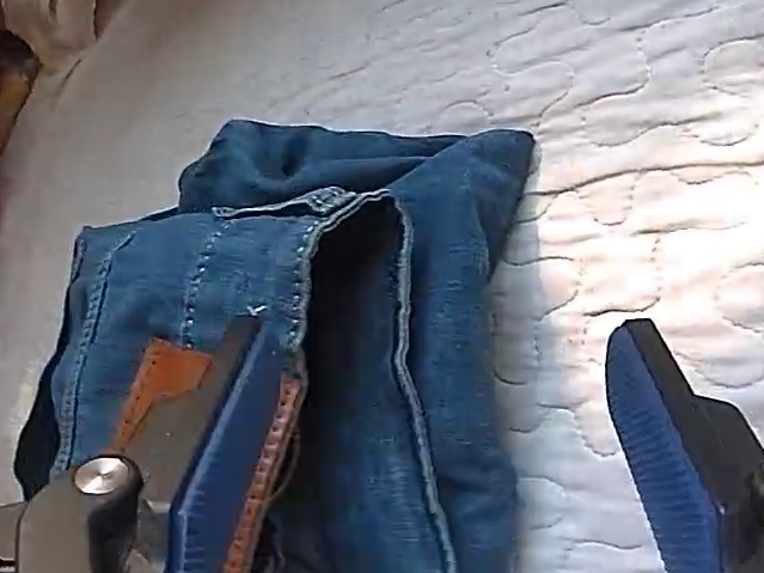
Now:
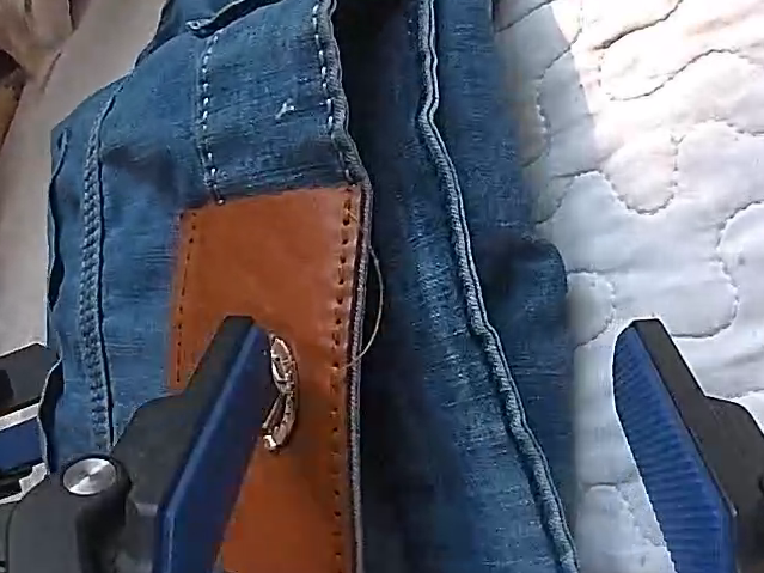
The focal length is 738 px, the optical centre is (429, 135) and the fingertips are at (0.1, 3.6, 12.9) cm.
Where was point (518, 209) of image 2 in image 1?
[480, 432]
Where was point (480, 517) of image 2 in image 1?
out of view
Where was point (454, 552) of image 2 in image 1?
out of view
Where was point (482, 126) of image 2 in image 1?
[454, 365]
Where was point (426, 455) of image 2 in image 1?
out of view
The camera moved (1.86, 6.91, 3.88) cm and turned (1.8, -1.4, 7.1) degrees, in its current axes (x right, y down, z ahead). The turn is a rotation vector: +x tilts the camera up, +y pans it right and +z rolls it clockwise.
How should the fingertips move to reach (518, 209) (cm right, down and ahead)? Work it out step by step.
In image 1: (480, 432)
Lens distortion: too large to triangulate
Depth by eye: about 14.6 cm
Right of the camera = (x - centre x) * depth / focal length = (518 - 429) * 14.6 / 738 = 1.8 cm
Down from the camera = (y - centre y) * depth / focal length = (209 - 135) * 14.6 / 738 = 1.5 cm
From the fingertips = (right, down, depth) - fingertips = (1.8, 1.5, 14.6) - (0.1, 3.6, 12.9) = (1.7, -2.1, 1.7) cm
Between the fingers? no
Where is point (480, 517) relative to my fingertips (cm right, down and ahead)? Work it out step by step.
In image 1: out of view, so can't triangulate
Depth by eye: about 11.9 cm
Right of the camera: about 0.9 cm
Down from the camera: about 6.8 cm
From the fingertips = (right, down, depth) - fingertips = (0.9, 6.8, 11.9) - (0.1, 3.6, 12.9) = (0.8, 3.2, -1.0) cm
Between the fingers? no
